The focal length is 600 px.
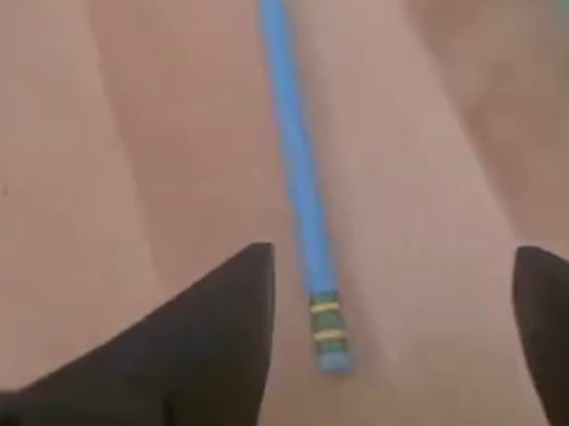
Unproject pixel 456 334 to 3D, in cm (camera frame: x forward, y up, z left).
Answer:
(15.0, -3.1, -4.4)

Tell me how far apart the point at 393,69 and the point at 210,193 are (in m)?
0.066

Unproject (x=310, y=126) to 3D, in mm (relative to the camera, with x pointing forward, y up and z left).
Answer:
(172, 25, -8)

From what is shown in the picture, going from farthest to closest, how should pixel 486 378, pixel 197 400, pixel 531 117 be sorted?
pixel 531 117 → pixel 486 378 → pixel 197 400

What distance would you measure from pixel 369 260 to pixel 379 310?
13 mm

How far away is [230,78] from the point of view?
0.179 metres

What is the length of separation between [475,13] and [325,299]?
0.103 m

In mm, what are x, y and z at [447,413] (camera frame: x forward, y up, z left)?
(144, -49, -40)

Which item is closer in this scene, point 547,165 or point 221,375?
point 221,375

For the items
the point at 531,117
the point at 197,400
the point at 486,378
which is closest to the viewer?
the point at 197,400

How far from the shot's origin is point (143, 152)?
0.172m

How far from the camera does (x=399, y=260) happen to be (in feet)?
0.517

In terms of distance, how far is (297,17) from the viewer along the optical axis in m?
0.185

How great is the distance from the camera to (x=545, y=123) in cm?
16.8

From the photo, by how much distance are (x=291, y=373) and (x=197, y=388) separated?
0.268 feet

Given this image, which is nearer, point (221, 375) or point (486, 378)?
point (221, 375)

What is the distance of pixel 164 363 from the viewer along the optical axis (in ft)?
0.224

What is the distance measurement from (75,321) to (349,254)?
0.072 m

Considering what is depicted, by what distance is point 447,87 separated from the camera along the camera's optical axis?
0.571ft

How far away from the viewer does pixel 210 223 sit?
0.538 feet

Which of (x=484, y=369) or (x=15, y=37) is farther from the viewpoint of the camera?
(x=15, y=37)

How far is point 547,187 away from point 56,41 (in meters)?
0.152

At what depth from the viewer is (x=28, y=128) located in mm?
176
